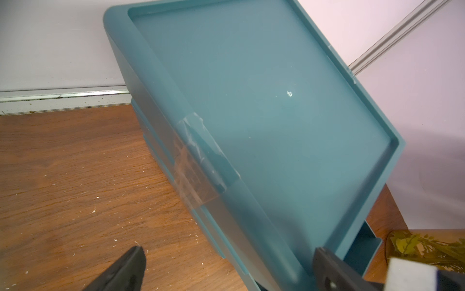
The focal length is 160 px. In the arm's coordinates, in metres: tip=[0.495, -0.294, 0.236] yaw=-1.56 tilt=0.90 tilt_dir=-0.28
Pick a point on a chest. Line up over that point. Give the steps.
Chest: pixel (264, 100)
Spot straight below the gripper: (190, 230)
Offset right in the picture: about 0.023 m
Offset up in the picture: about 0.095 m
Picture right, in the arm's axes = (cos(yaw), sin(yaw)) = (cos(-1.56), sin(-1.56)) = (0.011, -1.000)
Picture up, in the arm's axes = (-sin(yaw), cos(yaw)) = (1.000, 0.011)
Move = offset right * picture right + offset up * picture up = 0.023 * (0.011, -1.000) + 0.095 * (1.000, 0.011) = (0.095, -0.022) m
New position = tip + move = (0.495, -0.294) + (0.095, -0.022) = (0.590, -0.316) m
Length of the move = sqrt(0.095^2 + (-0.022)^2) = 0.098 m
Lined up already (within 0.02 m)? 0.098 >= 0.02, so no
